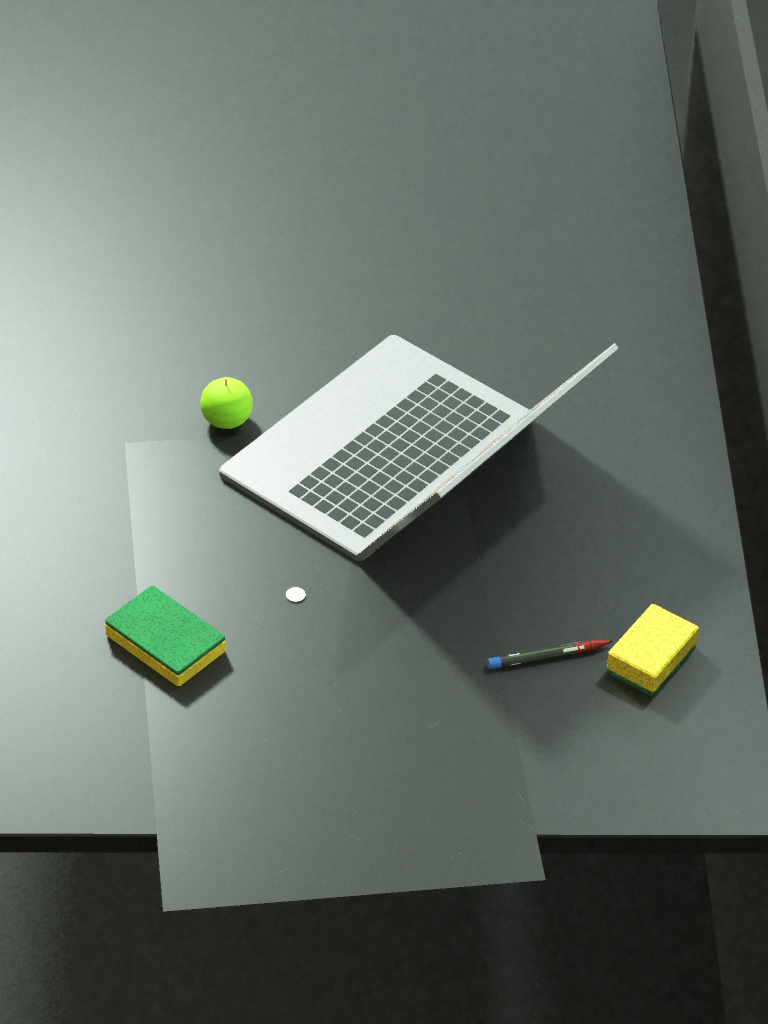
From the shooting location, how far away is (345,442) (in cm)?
312.2

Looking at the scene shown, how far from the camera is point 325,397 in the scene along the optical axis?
3.176 meters

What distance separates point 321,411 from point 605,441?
1.079 feet

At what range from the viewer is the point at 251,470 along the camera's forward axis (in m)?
3.085

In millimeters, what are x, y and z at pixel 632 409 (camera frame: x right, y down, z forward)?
(290, -119, 3194)

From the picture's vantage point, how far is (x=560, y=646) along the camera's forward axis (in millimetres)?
2906

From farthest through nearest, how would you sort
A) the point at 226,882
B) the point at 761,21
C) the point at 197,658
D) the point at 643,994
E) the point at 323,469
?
the point at 761,21
the point at 643,994
the point at 323,469
the point at 197,658
the point at 226,882

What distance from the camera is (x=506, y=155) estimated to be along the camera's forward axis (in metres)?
3.535

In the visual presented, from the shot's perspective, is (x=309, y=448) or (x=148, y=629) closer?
(x=148, y=629)

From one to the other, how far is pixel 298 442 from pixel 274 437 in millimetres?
29

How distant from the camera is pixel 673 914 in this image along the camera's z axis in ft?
12.154

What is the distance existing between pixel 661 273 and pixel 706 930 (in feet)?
3.008

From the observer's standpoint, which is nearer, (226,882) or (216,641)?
(226,882)

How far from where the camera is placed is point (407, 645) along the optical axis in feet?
9.570

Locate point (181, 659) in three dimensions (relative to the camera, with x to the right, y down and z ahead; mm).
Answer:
(-211, 154, 2861)

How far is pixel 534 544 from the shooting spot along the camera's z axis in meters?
3.031

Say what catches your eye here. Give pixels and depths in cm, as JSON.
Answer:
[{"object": "laptop", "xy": [381, 445], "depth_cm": 311.9}, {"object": "sponge", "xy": [165, 635], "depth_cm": 288.5}]

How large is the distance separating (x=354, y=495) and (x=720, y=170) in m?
0.897
